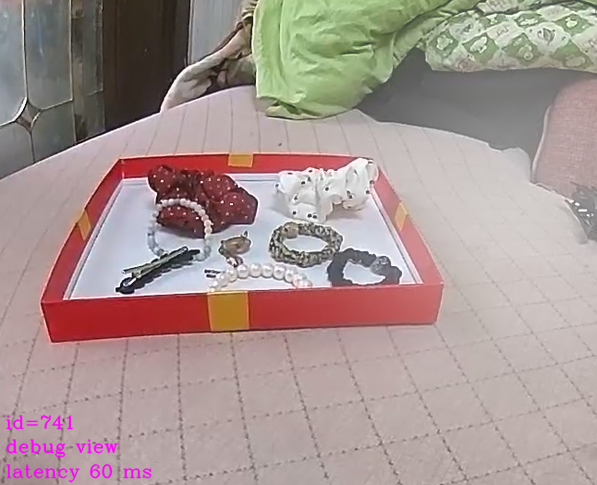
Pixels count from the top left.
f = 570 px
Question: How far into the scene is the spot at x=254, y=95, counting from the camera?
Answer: 87.0cm

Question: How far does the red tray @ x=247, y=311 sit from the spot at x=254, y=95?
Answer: 58.6cm

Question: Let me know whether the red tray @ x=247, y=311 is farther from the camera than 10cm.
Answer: Yes

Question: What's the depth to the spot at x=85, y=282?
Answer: 41.1cm

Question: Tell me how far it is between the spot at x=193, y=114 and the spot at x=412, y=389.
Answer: 60.4cm

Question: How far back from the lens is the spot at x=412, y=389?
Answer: 31.7cm

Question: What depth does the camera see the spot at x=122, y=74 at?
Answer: 116.8cm

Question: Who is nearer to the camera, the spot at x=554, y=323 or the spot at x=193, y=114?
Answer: The spot at x=554, y=323

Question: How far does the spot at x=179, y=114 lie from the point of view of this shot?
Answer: 81.8cm

